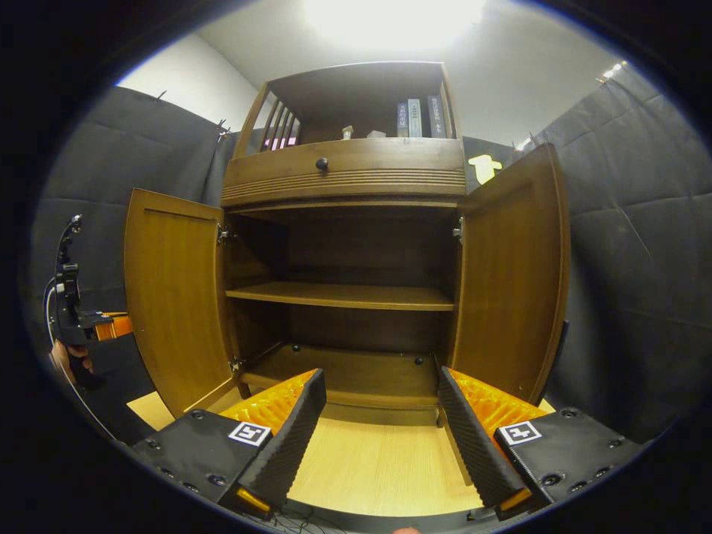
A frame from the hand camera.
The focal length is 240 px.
By what amount is the shoe cabinet near (x=351, y=245) deeper than point (x=439, y=142)? Measure in mm. A rough figure will do.
Taking point (x=439, y=142) as the reference, the shoe cabinet near (x=351, y=245) is farther away by 361 mm.
Give me the range from the camera to point (x=242, y=245). Measure in mm. A rough figure will do.
Measured from the camera, point (x=242, y=245) is 587 mm away.
For this image, is the camera closer to point (x=423, y=290) or not, when compared with the knobbed drawer near (x=344, y=167)? (Y/N)
N
From the camera's point of view, how much farther is point (x=282, y=126) than point (x=560, y=202)? Measure in mm. A rough figure will do.
Point (x=282, y=126) is more remote from the camera than point (x=560, y=202) by 598 mm.
What depth would a depth sensor at the camera report for point (x=351, y=173)? Measure in mm. A rough figure will do.
In camera coordinates, point (x=351, y=173) has a depth of 445 mm.
Straight-line distance, the knobbed drawer near (x=344, y=167) to the shoe cabinet near (x=351, y=245)? Measure in mm. A rough figure will do.
The distance separating the knobbed drawer near (x=344, y=167) and the shoe cabinet near (x=351, y=245) is roughly 360 mm.
Quick one: depth of point (x=403, y=452)? Measure in mm. A rough figure will do.
Point (x=403, y=452) sits 376 mm from the camera.
Length of the straight line joining point (x=282, y=126) and point (x=403, y=452)? Measure in mm. A rough figure will do.
Measured point to point, point (x=282, y=126) and point (x=403, y=452) are 1205 mm apart.
